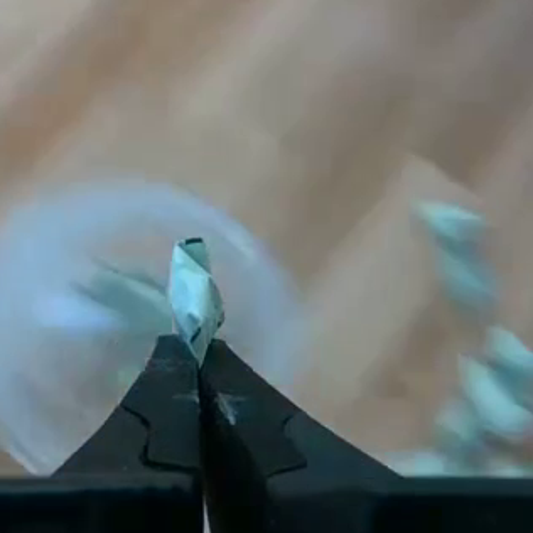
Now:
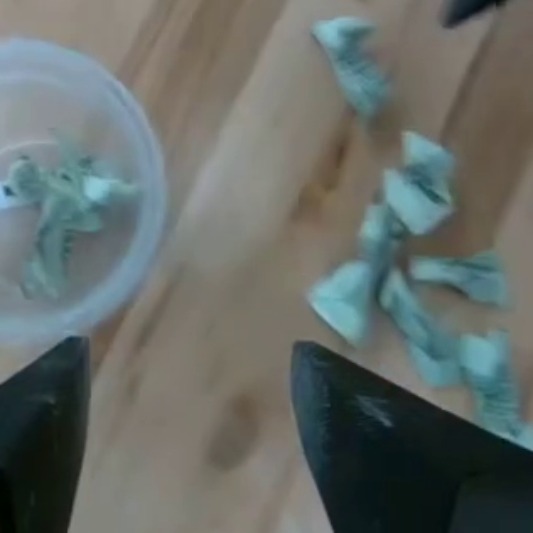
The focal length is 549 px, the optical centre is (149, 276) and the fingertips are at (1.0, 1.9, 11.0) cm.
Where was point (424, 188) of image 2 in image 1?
[511, 389]
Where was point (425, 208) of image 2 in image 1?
[512, 411]
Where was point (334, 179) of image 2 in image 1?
[421, 366]
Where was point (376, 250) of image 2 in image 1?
[462, 450]
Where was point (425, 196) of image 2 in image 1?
[513, 399]
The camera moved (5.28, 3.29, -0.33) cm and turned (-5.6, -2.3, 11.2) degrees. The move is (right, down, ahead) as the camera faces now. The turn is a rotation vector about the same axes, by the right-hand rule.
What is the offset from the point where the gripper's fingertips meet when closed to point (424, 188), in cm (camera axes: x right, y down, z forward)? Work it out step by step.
Same point in image 1: (511, 389)
Lens distortion: small
Corrected for the turn = (511, 389) rotated by (5.6, 2.3, -11.2) degrees = (550, 261)
Parallax in x = 550 - 424 = 126 px
Pixels from centre = 550 - 149 = 401 px
Depth = (focal length × move right - pixels from centre × move ahead) / parallax = (549 × 5.28 - 401 × (-0.33)) / 126 = (2898.72 - (-132.33)) / 126 = 3031.05 / 126 = 24.1 cm
Right of the camera = (x - centre x) × depth / focal length = (424 - 149) × 24.1 / 549 = 12.1 cm
Down from the camera = (y - centre y) × depth / focal length = (188 - 276) × 24.1 / 549 = -3.9 cm
From the fingertips = (right, down, depth) - fingertips = (12.1, -3.9, 24.1) - (1.0, 1.9, 11.0) = (11.1, -5.8, 13.1) cm
Would the fingertips close on that exact spot? no
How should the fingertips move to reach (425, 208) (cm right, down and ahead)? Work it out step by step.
Same point in image 1: (512, 411)
Lens distortion: small
Corrected for the turn = (512, 411) rotated by (5.6, 2.3, -11.2) degrees = (554, 283)
Parallax in x = 554 - 425 = 129 px
Pixels from centre = 554 - 149 = 405 px
Depth = (focal length × move right - pixels from centre × move ahead) / parallax = (549 × 5.28 - 405 × (-0.33)) / 129 = (2898.72 - (-133.65)) / 129 = 3032.37 / 129 = 23.5 cm
Right of the camera ≈ 12.0 cm
Down from the camera ≈ -2.9 cm
From the fingertips = (right, down, depth) - fingertips = (12.0, -2.9, 23.5) - (1.0, 1.9, 11.0) = (11.0, -4.8, 12.5) cm
Would the fingertips close on that exact spot? no
